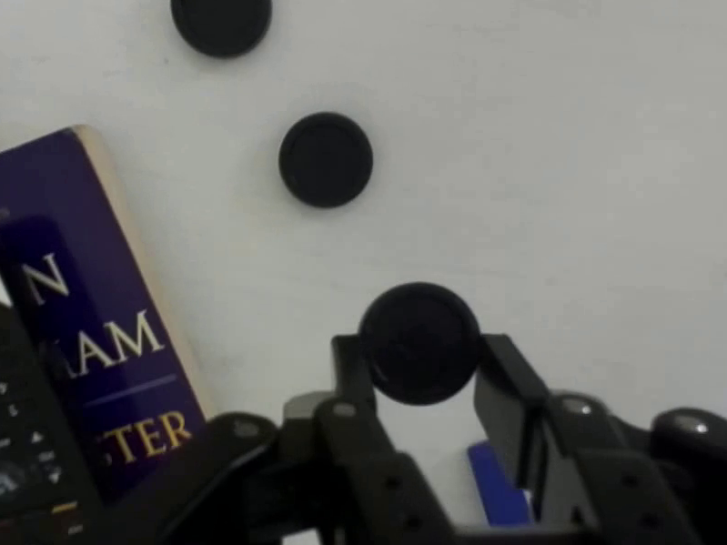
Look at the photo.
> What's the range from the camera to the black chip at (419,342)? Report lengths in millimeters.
169 mm
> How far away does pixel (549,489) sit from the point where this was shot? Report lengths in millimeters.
123 mm
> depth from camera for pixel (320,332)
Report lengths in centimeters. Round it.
24 cm
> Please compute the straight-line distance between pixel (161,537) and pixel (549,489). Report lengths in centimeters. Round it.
7 cm
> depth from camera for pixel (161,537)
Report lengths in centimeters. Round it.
9 cm
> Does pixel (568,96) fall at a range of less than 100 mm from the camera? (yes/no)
no
